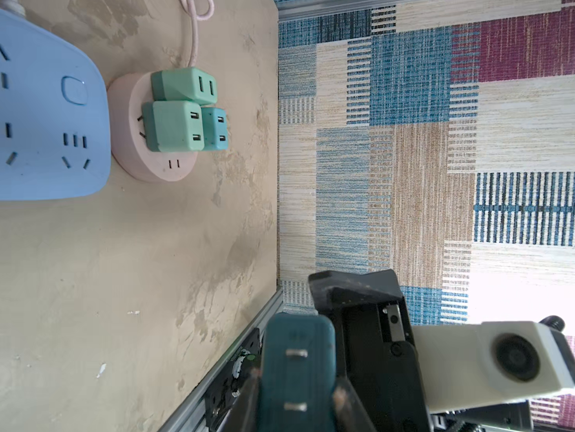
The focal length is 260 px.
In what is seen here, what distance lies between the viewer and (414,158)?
663 millimetres

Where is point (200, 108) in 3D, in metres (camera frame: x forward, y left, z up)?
(0.251, 0.081, 0.095)

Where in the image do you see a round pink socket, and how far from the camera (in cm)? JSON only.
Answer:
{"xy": [123, 118], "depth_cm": 23.1}

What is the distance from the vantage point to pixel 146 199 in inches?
11.35

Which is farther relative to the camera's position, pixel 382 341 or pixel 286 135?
pixel 286 135

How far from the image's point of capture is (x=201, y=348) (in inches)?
15.49

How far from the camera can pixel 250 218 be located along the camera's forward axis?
554 mm

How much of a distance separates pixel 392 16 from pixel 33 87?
75.7cm

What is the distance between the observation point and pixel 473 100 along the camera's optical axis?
61.3 cm

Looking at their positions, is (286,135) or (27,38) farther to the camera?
(286,135)

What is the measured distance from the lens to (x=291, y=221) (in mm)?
777

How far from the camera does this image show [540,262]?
0.602m

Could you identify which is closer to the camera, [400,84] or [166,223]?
[166,223]

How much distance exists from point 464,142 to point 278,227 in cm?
52.7

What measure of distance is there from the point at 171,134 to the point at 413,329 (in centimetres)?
24.3

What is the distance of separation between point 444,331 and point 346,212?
22.38 inches

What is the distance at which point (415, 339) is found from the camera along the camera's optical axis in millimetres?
174

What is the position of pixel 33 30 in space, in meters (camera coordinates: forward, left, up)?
(0.162, 0.152, 0.104)
